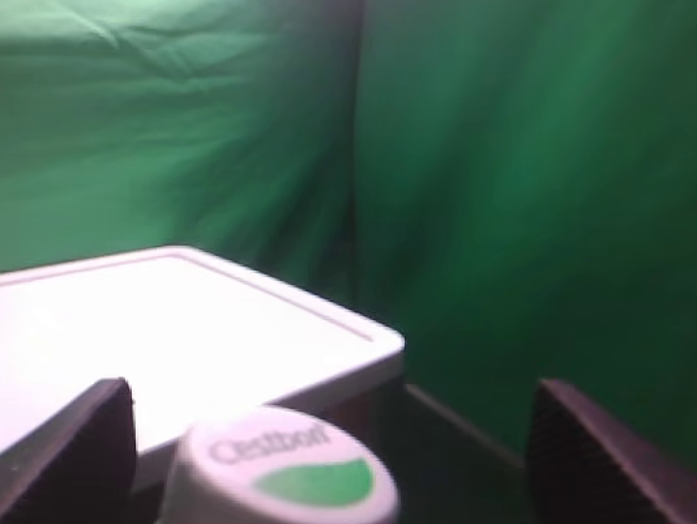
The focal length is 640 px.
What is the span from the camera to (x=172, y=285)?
1.312 ft

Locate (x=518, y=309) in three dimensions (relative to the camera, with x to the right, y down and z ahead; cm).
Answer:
(13.2, 3.6, 50.5)

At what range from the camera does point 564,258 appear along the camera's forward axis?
469mm

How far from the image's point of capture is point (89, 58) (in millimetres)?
423

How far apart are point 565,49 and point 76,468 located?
0.423 m

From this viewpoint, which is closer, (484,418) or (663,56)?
(663,56)

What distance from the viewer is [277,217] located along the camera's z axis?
566mm

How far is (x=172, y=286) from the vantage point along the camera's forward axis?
0.397m

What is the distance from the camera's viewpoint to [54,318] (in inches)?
13.39

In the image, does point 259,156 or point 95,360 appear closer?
point 95,360

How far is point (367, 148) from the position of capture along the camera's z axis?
0.599 m

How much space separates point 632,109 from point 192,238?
329mm

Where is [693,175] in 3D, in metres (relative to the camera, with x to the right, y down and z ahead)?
(0.207, -0.052, 0.398)

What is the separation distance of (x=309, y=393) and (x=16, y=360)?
0.137 metres

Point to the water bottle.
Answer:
[282, 494]

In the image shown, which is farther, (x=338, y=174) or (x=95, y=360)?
(x=338, y=174)

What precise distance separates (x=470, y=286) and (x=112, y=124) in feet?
0.994

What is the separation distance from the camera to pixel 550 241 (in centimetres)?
47.4
